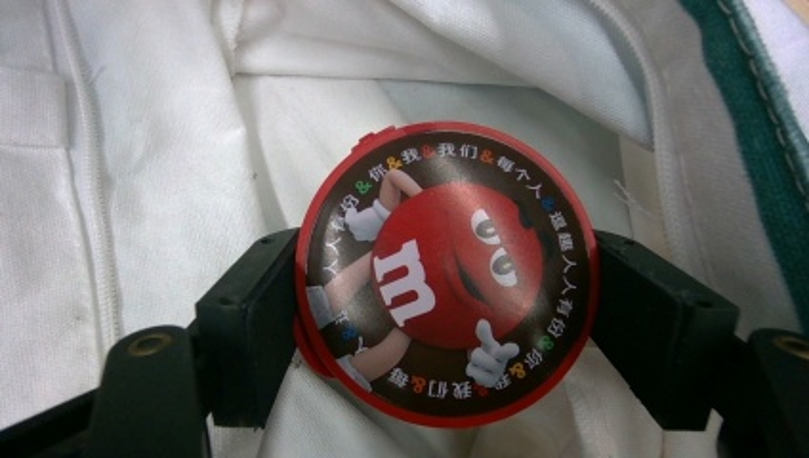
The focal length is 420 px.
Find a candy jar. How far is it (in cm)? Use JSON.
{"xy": [445, 273], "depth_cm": 8.3}
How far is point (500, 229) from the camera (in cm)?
8.5
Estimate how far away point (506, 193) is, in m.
0.087
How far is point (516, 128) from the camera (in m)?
0.169
